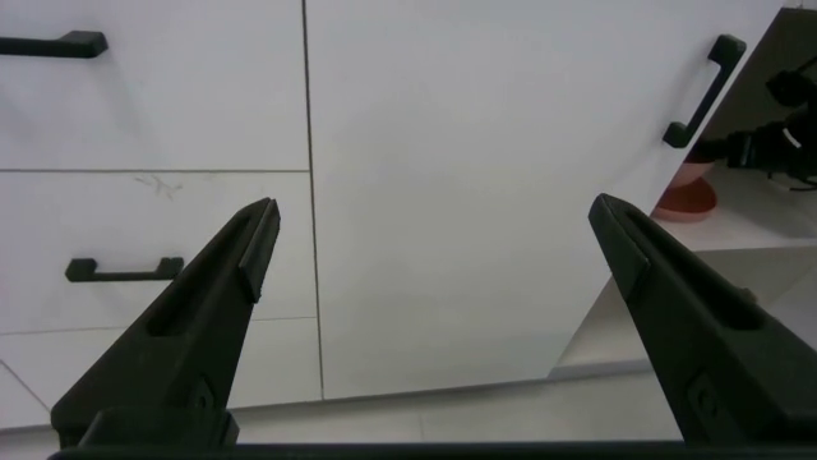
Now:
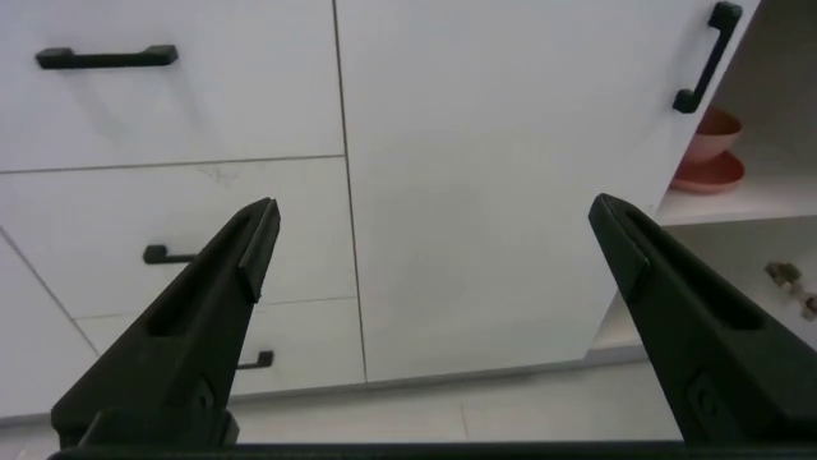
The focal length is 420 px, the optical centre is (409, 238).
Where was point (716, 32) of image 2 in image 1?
[717, 67]
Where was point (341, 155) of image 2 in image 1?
[305, 170]
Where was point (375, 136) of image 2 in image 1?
[345, 152]
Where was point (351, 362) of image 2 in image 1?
[307, 379]
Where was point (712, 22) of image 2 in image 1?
[713, 56]
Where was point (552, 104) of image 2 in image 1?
[540, 129]
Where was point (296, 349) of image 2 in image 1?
[248, 367]
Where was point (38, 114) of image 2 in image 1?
out of view
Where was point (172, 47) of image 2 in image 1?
[101, 36]
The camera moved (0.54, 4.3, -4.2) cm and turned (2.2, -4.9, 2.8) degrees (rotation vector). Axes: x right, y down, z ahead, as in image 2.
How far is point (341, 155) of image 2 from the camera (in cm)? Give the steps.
In image 1: (305, 170)
Lens distortion: small
Without the rotation = (305, 170) rotated by (-2.2, 4.9, -2.8) degrees = (340, 192)
Shift in y = 192 - 155 = 37 px
Pixels from centre = 192 - 238 = -46 px
Depth = (focal length × move down - pixels from centre × move ahead) / shift = (420 × 4.3 - (-46) × (-4.2)) / 37 = (1806 - 193.2) / 37 = 1612.8 / 37 = 43.6 cm
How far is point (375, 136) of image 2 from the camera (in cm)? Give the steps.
In image 1: (345, 152)
Lens distortion: small
Without the rotation = (345, 152) rotated by (-2.2, 4.9, -2.8) degrees = (378, 172)
Shift in y = 172 - 136 = 36 px
Pixels from centre = 172 - 238 = -66 px
Depth = (focal length × move down - pixels from centre × move ahead) / shift = (420 × 4.3 - (-66) × (-4.2)) / 36 = (1806 - 277.2) / 36 = 1528.8 / 36 = 42.5 cm
